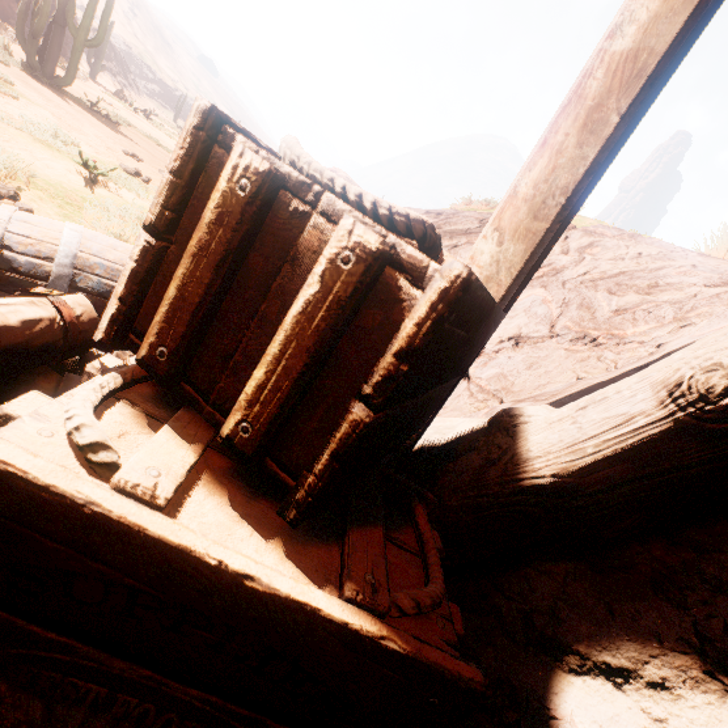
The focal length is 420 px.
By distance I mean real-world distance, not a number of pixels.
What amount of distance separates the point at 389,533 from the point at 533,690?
0.76 metres

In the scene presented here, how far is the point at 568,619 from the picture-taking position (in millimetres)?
1347

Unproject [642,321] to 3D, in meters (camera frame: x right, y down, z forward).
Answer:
(2.10, -0.31, 3.19)

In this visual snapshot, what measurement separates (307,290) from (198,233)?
10.9 inches

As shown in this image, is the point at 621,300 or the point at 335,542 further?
the point at 621,300

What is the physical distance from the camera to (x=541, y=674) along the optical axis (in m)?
1.30

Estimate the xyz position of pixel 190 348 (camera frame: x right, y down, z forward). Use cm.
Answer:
(-38, -3, 91)

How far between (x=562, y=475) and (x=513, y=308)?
2.43m

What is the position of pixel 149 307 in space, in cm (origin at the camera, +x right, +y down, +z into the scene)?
(-50, -13, 98)

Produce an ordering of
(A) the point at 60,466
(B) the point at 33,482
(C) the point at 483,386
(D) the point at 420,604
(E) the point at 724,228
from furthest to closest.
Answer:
(E) the point at 724,228, (C) the point at 483,386, (D) the point at 420,604, (A) the point at 60,466, (B) the point at 33,482

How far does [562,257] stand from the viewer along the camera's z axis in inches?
155

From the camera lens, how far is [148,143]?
14.9 m

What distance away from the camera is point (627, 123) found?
1.49 meters

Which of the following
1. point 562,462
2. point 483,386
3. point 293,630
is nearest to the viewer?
point 293,630

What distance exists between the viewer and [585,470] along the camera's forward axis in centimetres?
124

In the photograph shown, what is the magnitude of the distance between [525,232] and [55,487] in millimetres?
1654

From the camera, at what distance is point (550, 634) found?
1348 mm

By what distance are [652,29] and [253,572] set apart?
198 cm

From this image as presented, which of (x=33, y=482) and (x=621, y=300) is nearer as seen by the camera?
(x=33, y=482)

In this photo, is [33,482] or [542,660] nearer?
[33,482]

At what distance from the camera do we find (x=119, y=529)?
0.68 m

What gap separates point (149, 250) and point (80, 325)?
723 millimetres

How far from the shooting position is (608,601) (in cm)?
132
